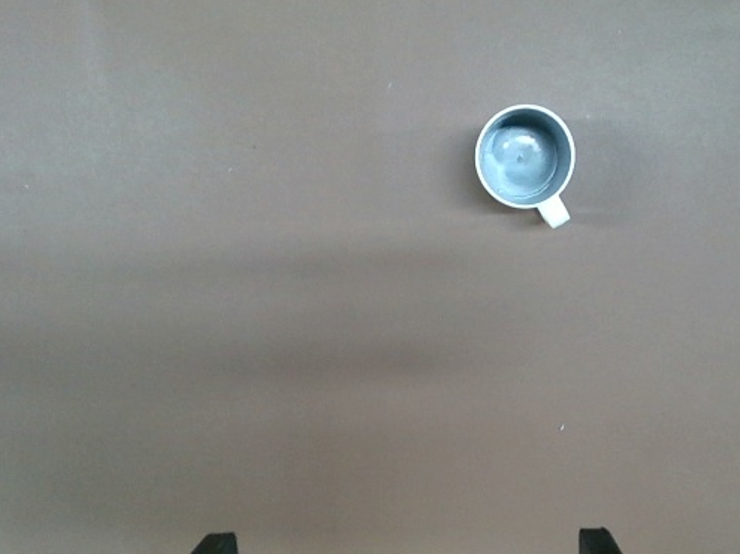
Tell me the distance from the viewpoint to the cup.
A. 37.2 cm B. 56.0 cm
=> B.
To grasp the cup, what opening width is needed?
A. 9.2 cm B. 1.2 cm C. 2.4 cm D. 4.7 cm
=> A.
